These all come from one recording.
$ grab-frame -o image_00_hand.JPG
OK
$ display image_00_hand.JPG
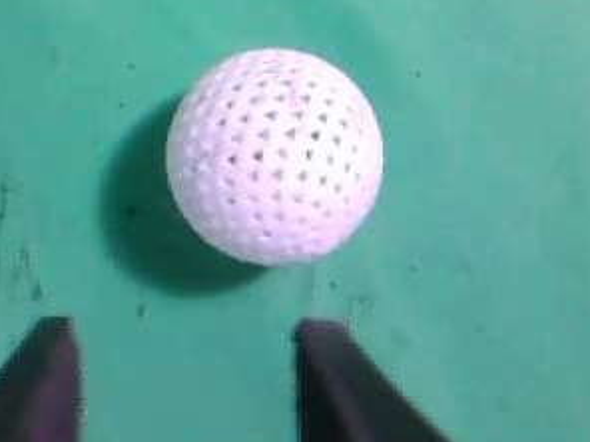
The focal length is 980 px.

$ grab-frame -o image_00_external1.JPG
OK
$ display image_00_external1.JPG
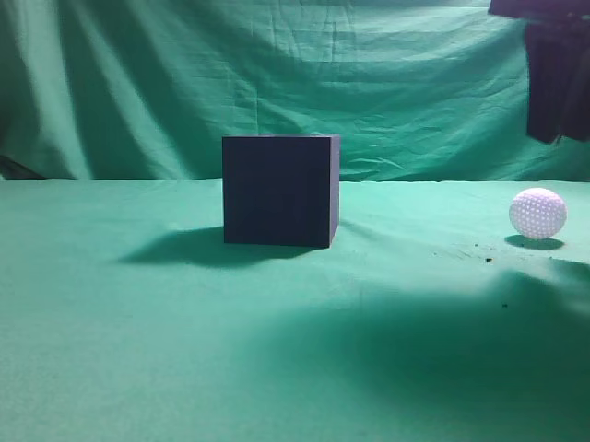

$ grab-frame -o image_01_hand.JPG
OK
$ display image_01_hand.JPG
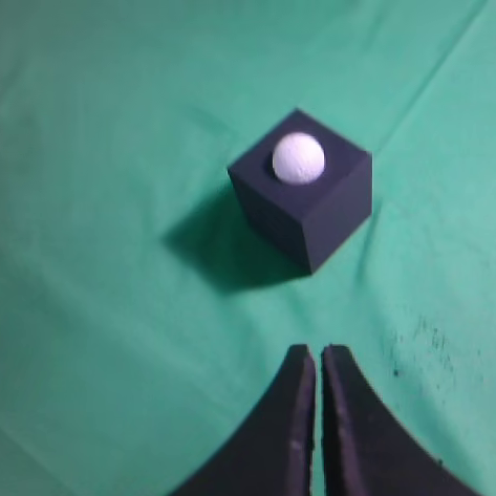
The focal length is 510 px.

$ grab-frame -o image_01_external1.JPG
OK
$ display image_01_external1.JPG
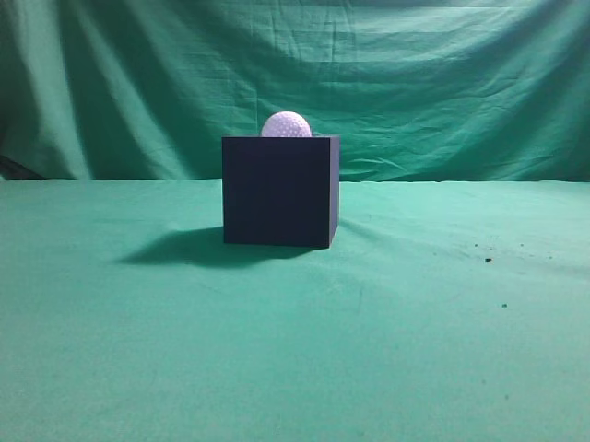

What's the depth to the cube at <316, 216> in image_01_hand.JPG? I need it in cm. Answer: Roughly 38.6 cm.
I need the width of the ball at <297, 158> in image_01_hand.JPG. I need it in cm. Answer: The ball at <297, 158> in image_01_hand.JPG: about 3.9 cm.
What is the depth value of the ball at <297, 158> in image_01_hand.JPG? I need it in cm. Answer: I'd estimate 38.2 cm.
